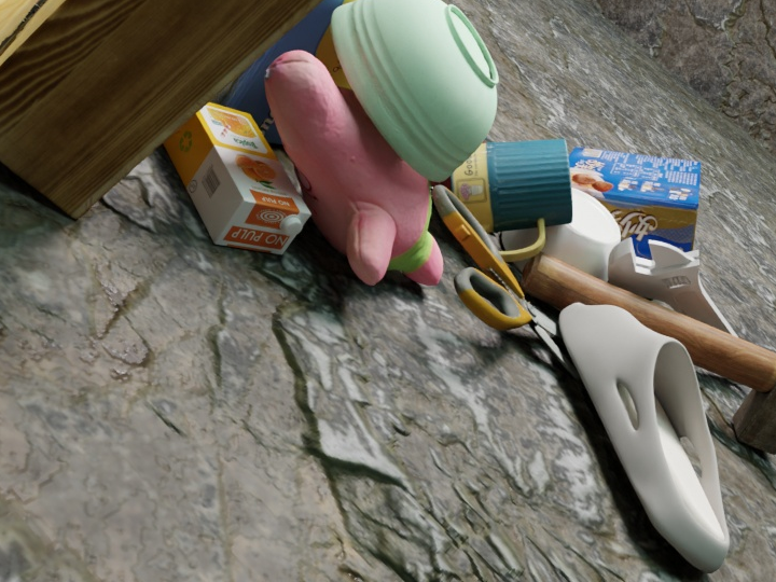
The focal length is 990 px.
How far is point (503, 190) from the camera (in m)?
0.856
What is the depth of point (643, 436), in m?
0.739
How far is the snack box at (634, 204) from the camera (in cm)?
111.5
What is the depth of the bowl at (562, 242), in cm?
97.2
